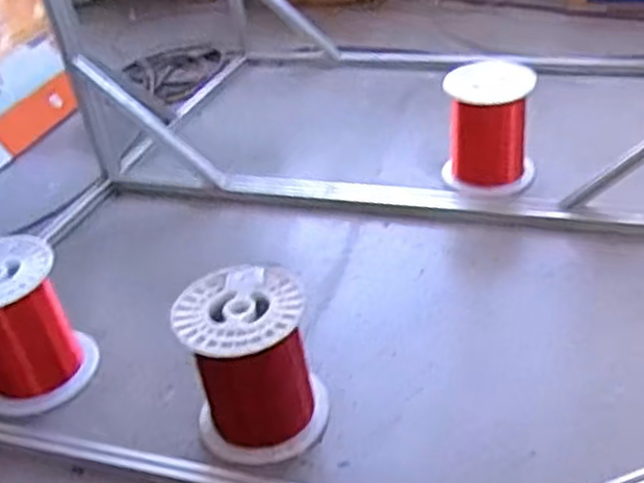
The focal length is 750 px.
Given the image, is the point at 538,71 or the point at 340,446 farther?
the point at 538,71

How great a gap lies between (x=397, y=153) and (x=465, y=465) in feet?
3.096

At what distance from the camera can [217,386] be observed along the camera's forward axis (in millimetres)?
1140

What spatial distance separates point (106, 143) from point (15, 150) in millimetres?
382

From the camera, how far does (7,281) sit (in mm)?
1247

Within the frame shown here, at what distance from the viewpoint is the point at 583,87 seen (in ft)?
5.446

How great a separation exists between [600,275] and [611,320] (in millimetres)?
125

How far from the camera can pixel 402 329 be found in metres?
1.370

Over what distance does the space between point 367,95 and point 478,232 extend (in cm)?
71.9

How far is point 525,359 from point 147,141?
111.6cm

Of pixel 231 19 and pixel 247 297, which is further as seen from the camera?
pixel 231 19

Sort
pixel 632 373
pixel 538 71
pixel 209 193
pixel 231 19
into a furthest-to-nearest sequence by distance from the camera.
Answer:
pixel 231 19 > pixel 209 193 > pixel 538 71 > pixel 632 373

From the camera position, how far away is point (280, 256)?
1.617 metres

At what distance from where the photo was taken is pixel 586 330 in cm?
133.2

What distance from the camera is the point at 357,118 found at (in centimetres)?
205.2

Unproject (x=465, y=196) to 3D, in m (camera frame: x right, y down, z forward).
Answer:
(0.327, -0.101, 1.711)

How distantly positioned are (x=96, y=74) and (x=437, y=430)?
44.69 inches

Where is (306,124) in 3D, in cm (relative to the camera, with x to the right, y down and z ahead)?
(-3.9, -30.6, 203.3)

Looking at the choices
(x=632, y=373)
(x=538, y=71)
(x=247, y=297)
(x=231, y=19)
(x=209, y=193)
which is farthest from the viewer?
(x=231, y=19)

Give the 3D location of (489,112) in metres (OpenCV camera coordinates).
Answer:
(0.369, -0.279, 1.668)

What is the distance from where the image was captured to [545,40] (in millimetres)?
2605

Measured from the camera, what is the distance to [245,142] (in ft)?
6.402

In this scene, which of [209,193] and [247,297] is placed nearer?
[247,297]
